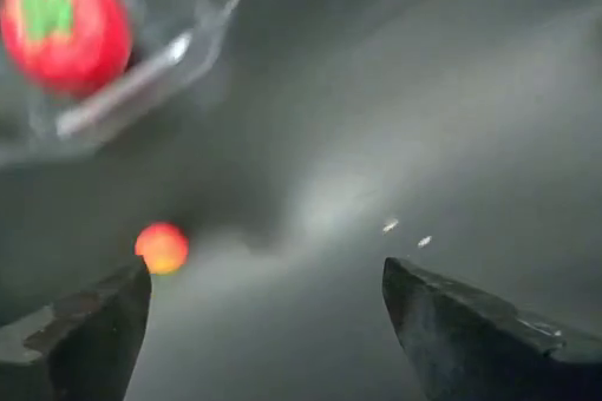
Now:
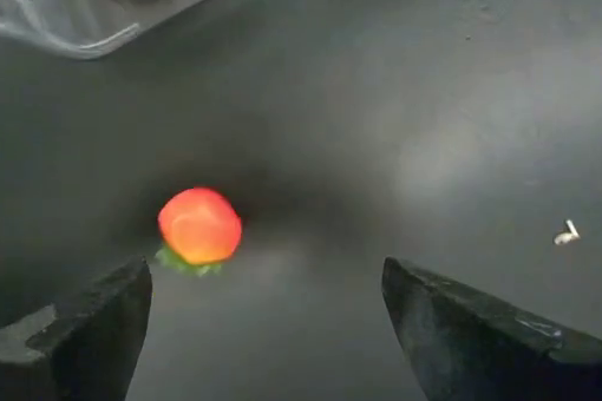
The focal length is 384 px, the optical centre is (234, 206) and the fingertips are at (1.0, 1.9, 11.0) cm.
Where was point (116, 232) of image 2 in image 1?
[108, 261]
